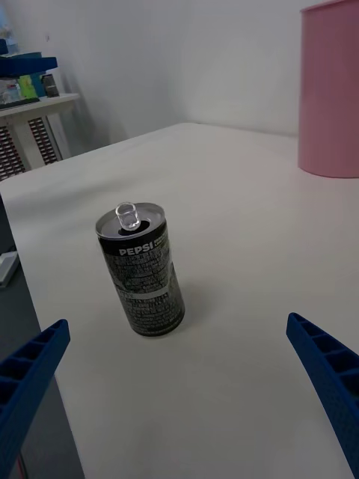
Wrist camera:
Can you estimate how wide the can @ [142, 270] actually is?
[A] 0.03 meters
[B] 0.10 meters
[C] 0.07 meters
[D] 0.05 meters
[D]
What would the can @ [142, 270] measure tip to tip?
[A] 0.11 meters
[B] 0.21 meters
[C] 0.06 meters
[A]
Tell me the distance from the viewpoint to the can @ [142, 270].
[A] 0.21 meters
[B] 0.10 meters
[A]
